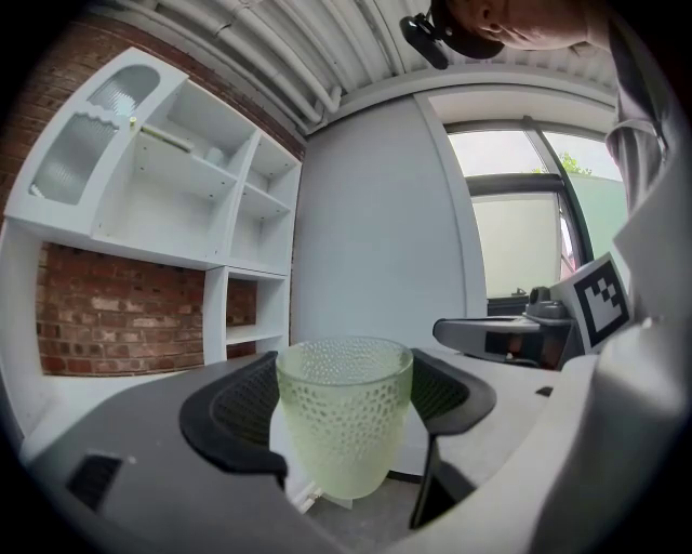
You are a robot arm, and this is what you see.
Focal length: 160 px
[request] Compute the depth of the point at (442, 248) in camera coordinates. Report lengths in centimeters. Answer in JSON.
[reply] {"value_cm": 63.7}
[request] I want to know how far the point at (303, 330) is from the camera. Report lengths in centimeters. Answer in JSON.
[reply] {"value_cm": 87.4}
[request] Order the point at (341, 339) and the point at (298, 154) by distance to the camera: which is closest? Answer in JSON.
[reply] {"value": "point at (341, 339)"}
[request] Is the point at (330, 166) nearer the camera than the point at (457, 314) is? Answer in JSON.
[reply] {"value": false}
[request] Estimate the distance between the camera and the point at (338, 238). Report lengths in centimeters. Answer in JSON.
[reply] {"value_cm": 85.5}
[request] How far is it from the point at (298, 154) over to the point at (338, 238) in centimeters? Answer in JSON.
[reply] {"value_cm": 73.8}
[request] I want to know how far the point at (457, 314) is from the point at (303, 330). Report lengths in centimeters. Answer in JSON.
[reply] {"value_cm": 76.7}
